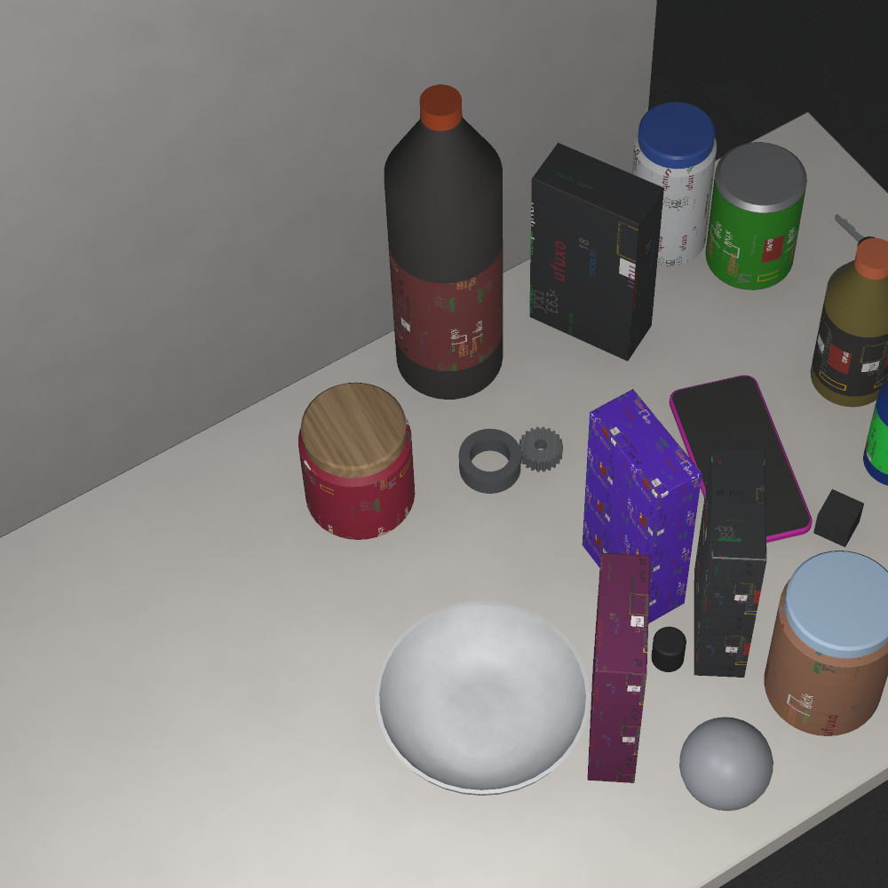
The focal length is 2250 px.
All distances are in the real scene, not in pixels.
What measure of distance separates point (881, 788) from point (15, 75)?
4.120ft

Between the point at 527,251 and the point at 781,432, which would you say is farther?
the point at 527,251

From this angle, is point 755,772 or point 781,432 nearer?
point 755,772

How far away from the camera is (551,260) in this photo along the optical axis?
1794 millimetres

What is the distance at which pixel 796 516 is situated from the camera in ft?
5.745

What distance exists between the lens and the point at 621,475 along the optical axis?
1.599 meters

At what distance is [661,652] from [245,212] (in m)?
0.627

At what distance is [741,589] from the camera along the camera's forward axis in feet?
5.161

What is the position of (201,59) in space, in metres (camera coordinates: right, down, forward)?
(-0.201, -0.318, 1.862)

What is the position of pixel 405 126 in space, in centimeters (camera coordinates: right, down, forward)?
(-3.6, -29.5, 208.5)

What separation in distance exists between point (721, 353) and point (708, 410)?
64 mm

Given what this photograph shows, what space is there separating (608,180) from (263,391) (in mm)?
650

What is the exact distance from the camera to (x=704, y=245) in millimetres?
1911

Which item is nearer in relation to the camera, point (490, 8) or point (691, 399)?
point (691, 399)

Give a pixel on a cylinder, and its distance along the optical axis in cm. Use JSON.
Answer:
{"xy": [669, 649], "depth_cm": 166.6}

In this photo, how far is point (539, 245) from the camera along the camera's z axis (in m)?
1.786

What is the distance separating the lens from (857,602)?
1.564 metres

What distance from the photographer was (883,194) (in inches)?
76.25
